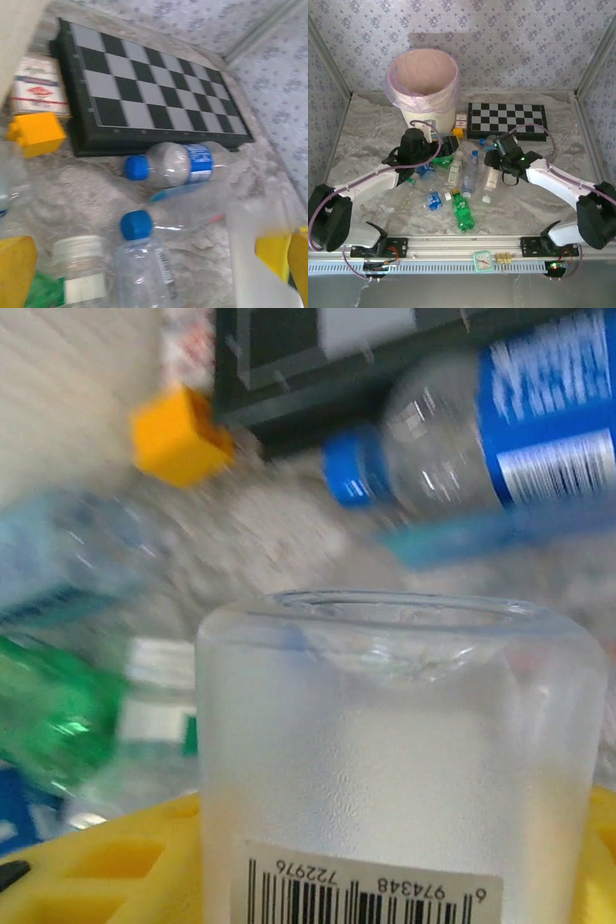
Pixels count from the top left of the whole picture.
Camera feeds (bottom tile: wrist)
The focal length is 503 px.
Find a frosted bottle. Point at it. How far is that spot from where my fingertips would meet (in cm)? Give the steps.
Where the fingertips would meet: pixel (375, 806), depth ≈ 9.3 cm
Frosted bottle: pixel (400, 744), depth ≈ 5.7 cm
Forward = object depth - fingertip depth = 5.7 - 9.3 = -3.6 cm
Right of the fingertips ≈ 0.2 cm
Down from the fingertips ≈ -2.1 cm
Straight-line distance = √(forward² + right² + down²) = √((-3.6)² + 0.2² + (-2.1)²) = 4.2 cm
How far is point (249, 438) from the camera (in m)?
0.269
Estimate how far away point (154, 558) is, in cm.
28.1
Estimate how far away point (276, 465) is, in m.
0.260
